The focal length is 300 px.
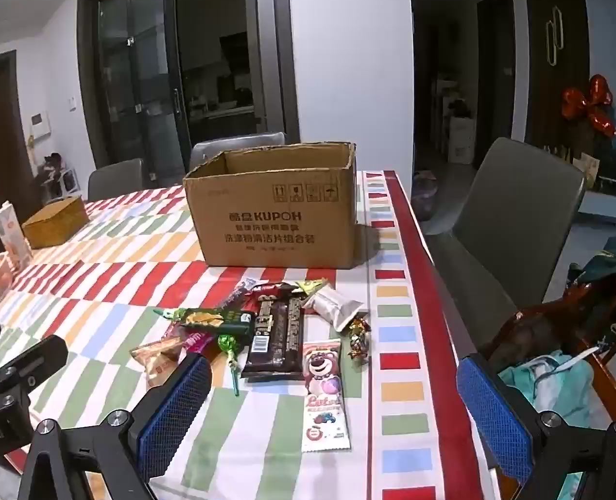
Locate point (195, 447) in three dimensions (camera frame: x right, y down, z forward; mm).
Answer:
(-106, 175, 213)

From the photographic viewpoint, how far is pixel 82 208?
0.758 meters

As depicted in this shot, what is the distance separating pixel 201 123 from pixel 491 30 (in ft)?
11.675

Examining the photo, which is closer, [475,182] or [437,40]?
[475,182]

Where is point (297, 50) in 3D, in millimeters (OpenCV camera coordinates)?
(-77, -1005, 1266)

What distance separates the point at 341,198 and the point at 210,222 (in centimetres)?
19.2

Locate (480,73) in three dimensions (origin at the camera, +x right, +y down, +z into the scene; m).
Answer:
(1.868, -2.029, 2.520)

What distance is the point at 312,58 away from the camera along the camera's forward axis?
1.281 metres

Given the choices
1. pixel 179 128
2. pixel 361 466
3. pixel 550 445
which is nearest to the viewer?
pixel 550 445

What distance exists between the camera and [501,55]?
2.003 m

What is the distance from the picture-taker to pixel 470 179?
2786 mm

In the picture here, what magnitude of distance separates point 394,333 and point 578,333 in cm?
37.5

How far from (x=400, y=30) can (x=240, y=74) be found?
2.870 m

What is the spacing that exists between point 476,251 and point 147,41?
7.009ft

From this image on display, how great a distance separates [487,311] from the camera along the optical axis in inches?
24.46

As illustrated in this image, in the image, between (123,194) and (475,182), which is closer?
(475,182)

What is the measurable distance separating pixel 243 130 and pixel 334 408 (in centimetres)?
367.5

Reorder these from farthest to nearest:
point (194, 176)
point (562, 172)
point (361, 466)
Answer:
1. point (562, 172)
2. point (194, 176)
3. point (361, 466)

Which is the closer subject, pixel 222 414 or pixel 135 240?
pixel 222 414

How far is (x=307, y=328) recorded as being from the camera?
0.336m

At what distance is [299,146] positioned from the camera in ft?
1.564

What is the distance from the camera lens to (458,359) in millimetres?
265

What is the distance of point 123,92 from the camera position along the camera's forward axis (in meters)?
1.573
